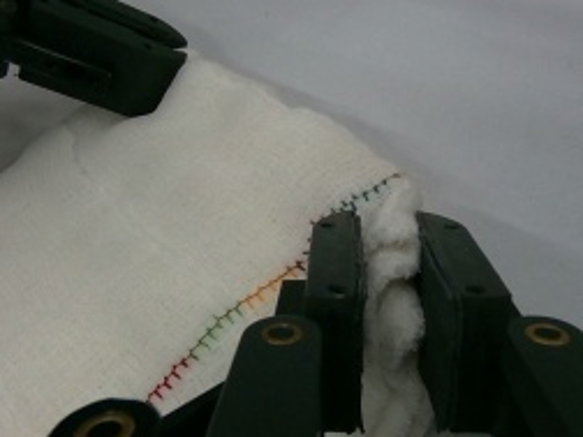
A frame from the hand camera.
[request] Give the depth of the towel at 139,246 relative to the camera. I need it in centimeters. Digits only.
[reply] 11.5
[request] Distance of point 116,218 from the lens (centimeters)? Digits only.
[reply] 12.4
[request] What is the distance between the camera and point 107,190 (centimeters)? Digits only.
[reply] 13.3
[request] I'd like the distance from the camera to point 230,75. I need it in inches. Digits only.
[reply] 5.6
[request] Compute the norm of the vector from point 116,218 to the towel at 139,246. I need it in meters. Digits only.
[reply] 0.014
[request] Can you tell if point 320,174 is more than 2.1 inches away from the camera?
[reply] Yes
